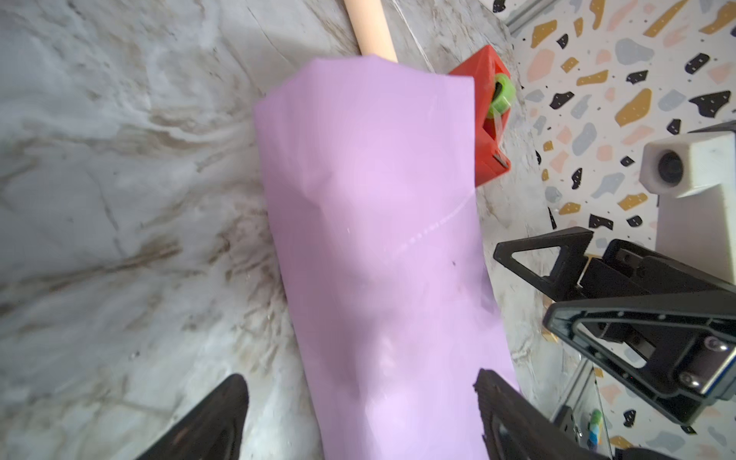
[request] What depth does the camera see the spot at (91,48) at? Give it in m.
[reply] 0.14 meters.
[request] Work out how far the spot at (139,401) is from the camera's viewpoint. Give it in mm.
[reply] 129 millimeters.
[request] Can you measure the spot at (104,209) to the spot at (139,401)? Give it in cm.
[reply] 9 centimeters.
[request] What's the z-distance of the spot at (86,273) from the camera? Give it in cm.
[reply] 12 centimeters.
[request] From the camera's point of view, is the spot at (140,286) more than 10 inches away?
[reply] No.
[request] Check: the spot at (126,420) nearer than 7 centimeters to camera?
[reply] No.
